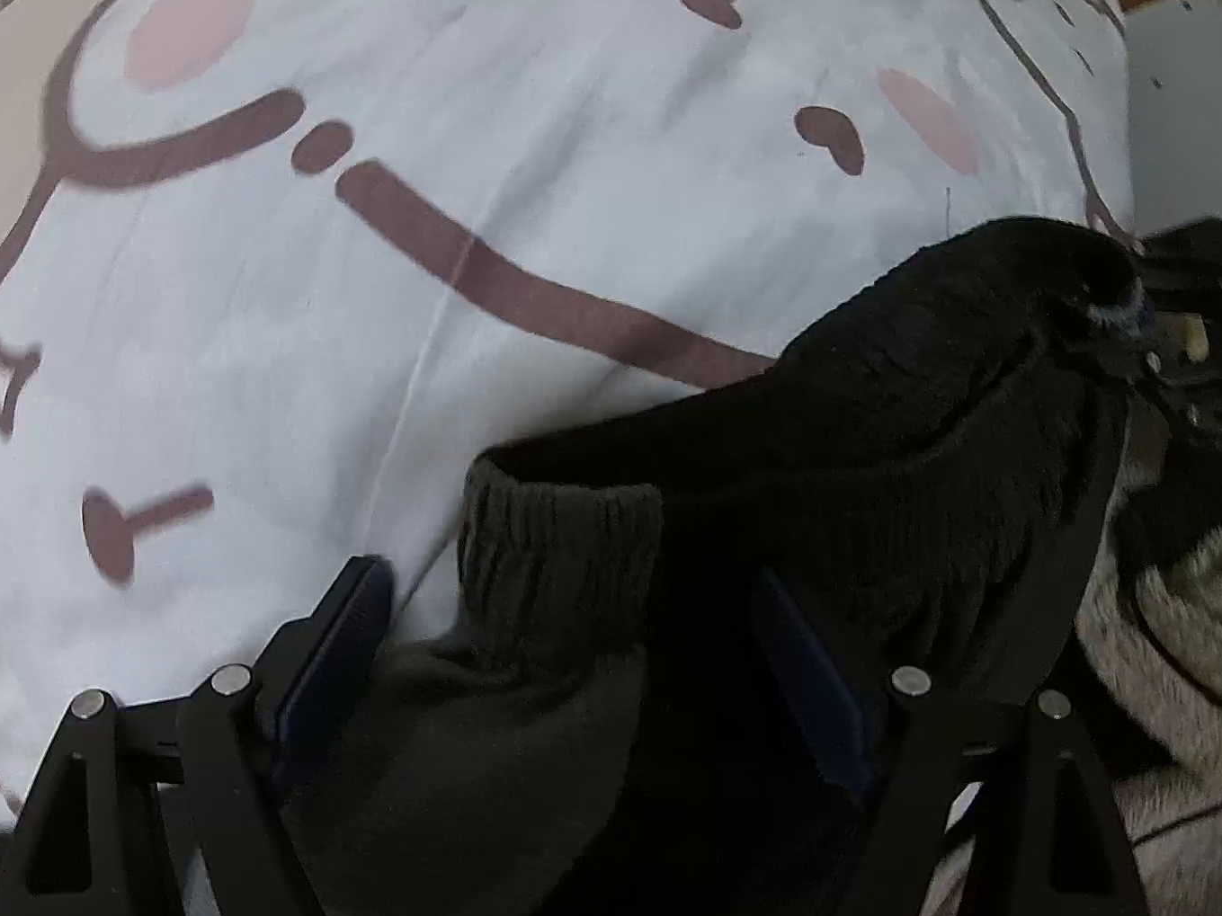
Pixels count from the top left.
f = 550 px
**Does a 0.6 inches opening suffice to grasp the grey ribbed hem at pixel (x=554, y=562) across its width? Reply YES or NO.**
NO

